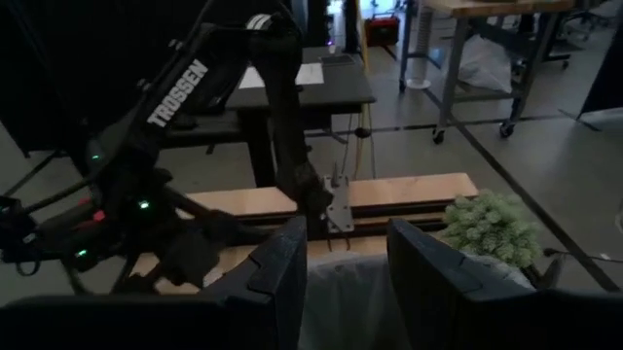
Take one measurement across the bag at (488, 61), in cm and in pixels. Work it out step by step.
True size ≈ 34.5 cm
Endpoints: (484, 87), (492, 42)
Apparent size = √((492 - 484)² + (87 - 42)²) = 46 px
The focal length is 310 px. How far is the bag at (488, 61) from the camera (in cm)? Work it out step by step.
Depth = focal length · true size / apparent size = 310 · 34.5 / 46 = 232.5 cm
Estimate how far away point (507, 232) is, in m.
0.459
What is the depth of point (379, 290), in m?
0.252
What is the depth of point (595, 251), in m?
1.519
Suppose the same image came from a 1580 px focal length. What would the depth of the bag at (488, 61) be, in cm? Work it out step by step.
Depth = focal length · true size / apparent size = 1580 · 34.5 / 46 = 1185.0 cm
